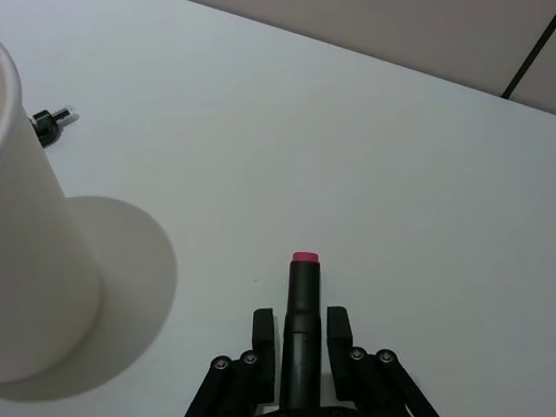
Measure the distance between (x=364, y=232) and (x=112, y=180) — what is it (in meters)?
0.141

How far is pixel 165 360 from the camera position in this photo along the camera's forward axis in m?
0.188

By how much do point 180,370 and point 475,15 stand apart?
0.819ft

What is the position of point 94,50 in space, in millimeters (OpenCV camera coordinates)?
(-123, -106, 279)

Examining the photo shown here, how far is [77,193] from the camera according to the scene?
22.8 centimetres

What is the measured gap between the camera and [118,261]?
0.210m

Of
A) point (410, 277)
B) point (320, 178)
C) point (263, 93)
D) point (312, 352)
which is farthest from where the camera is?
point (263, 93)

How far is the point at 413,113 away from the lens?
264mm

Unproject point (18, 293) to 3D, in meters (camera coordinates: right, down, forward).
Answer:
(-0.078, 0.025, 0.128)

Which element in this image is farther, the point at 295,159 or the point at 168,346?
the point at 295,159

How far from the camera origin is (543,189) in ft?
0.792

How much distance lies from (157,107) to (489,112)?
0.694 feet

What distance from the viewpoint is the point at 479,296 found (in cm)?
20.8

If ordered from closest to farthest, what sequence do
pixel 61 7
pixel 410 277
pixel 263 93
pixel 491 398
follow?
pixel 491 398 → pixel 410 277 → pixel 263 93 → pixel 61 7

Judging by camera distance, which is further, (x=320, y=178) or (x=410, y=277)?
(x=320, y=178)

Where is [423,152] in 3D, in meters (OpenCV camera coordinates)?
(0.088, -0.034, 0.251)

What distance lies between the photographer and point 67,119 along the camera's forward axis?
0.251m

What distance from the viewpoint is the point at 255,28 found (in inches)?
11.52

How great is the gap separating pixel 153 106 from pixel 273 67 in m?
0.082

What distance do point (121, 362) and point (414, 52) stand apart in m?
0.251

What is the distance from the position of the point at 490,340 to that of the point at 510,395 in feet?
0.079

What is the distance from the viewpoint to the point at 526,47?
242 mm

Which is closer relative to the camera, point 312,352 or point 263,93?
point 312,352
